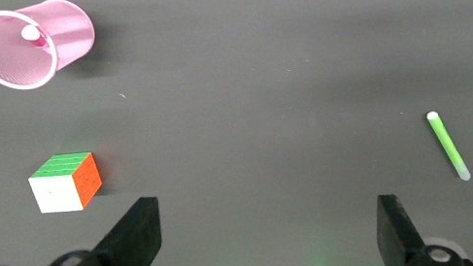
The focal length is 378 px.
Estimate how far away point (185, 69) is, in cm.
52.1
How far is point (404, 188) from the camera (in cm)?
59.9
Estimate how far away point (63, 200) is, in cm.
52.6
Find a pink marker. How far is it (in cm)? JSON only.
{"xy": [32, 35], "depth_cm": 39.5}
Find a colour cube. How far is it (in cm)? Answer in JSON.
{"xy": [66, 181], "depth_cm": 51.7}
